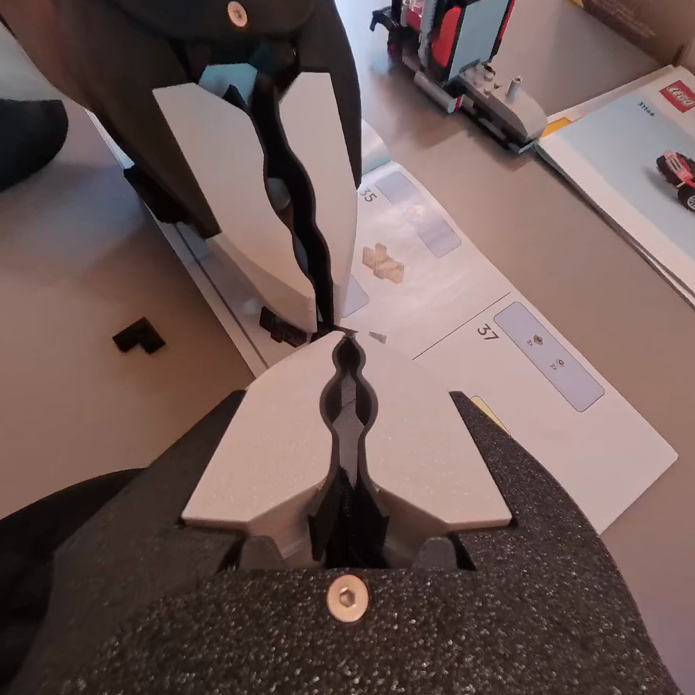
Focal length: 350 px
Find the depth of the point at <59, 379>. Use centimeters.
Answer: Approximately 15.2 centimeters.
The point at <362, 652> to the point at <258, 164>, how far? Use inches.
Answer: It's about 5.1 inches.
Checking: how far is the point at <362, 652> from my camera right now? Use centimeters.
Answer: Looks like 4.3 centimeters.
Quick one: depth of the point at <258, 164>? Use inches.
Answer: Estimated at 4.7 inches.
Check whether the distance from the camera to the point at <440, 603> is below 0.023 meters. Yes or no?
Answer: no
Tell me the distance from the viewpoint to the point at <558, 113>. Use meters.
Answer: Approximately 0.212 meters.
